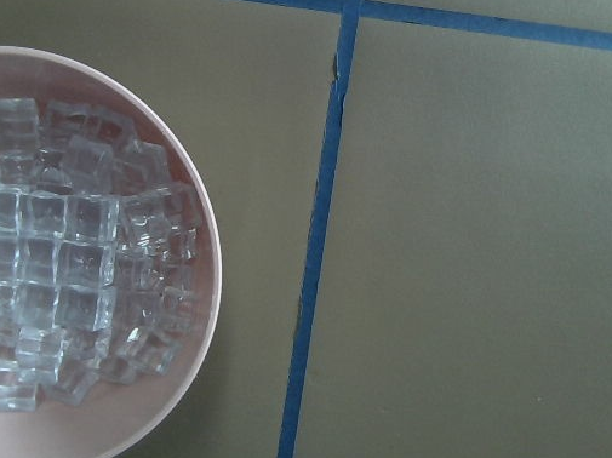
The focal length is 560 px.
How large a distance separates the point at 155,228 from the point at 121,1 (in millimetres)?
146

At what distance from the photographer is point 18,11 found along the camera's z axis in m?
0.33

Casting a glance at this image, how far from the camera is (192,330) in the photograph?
29.3 centimetres

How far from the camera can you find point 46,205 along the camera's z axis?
11.35 inches

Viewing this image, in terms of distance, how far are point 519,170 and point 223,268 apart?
0.19 m

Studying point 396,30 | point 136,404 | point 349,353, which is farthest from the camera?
point 349,353

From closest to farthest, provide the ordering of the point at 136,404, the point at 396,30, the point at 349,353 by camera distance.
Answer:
the point at 136,404, the point at 396,30, the point at 349,353

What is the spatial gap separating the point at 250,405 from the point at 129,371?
87 mm

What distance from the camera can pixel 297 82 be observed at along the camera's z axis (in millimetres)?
338

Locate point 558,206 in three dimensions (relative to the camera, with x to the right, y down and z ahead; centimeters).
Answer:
(15.4, -1.4, 34.7)

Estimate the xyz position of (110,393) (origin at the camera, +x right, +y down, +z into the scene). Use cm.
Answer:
(-10.8, 9.1, 31.0)

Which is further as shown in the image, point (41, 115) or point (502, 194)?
point (502, 194)

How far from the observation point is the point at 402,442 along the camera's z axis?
36.3cm

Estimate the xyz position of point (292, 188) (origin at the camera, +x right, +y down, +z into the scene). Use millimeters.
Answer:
(-8, -25, 345)

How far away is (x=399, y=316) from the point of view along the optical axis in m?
0.35

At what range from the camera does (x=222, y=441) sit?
1.188 ft

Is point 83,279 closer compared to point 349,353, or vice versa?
point 83,279

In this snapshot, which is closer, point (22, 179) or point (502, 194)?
point (22, 179)

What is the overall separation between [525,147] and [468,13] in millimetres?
87

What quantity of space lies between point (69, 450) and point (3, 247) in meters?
0.11

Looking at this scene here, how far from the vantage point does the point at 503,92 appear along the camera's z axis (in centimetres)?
33.9

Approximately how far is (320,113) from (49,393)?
0.22m

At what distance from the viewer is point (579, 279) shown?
0.35 metres
